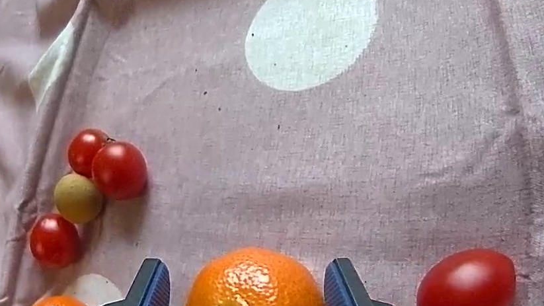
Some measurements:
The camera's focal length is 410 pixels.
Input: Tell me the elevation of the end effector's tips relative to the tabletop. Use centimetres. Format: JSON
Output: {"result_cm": 2.5}
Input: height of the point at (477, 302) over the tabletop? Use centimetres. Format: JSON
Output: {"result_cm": 2.2}
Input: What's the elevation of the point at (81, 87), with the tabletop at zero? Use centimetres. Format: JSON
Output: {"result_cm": 1.8}
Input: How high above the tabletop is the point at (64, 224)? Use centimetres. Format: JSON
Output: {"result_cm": 1.8}
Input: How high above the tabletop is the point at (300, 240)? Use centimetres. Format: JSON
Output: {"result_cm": 0.0}
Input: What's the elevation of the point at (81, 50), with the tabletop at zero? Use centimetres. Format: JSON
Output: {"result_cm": 2.6}
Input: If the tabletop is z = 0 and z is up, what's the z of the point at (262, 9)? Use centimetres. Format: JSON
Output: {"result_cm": 0.0}
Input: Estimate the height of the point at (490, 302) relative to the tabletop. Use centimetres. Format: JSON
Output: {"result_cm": 2.1}
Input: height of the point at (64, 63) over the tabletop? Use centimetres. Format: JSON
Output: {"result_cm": 3.4}
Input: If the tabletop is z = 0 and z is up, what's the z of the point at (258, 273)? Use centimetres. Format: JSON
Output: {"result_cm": 3.5}
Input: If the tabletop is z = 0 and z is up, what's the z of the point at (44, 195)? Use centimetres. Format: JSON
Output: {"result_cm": 2.3}
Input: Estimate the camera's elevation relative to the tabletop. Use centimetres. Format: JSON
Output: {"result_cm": 13.9}
